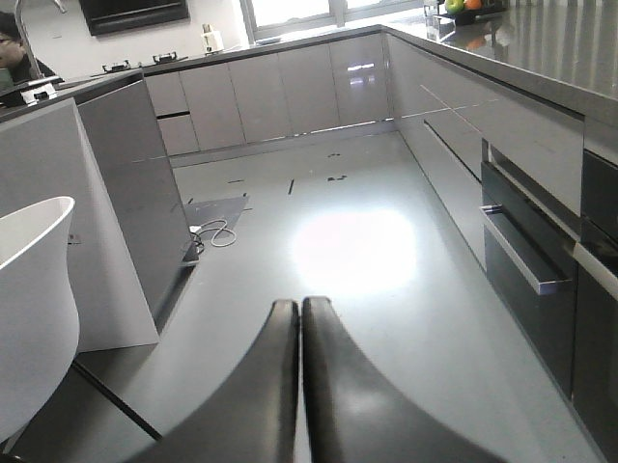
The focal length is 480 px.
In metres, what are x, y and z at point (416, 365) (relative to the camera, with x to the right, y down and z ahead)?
(0.345, 0.445, 1.387)

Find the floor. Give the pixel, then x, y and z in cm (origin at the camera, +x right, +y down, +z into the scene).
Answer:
(347, 250), at (22.1, 17.3, 210.6)

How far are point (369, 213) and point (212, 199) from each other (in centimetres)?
113.6

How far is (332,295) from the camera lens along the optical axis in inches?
70.66

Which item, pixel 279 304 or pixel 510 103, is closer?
pixel 279 304

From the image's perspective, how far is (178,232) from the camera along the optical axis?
2.09 m

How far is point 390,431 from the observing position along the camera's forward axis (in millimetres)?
64

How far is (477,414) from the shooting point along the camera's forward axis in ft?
3.91

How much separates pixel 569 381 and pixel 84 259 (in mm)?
1425

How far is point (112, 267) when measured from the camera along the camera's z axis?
5.273 feet

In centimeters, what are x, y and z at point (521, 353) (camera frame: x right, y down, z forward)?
(62.9, 39.9, 134.8)

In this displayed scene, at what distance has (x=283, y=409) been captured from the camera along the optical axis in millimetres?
71

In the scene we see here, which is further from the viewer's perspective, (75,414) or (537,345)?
(75,414)

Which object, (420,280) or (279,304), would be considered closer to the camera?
(279,304)

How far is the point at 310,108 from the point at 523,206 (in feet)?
9.12

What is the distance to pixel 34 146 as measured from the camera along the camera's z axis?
1.31m

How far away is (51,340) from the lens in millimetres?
844

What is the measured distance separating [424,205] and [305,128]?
1.69 metres
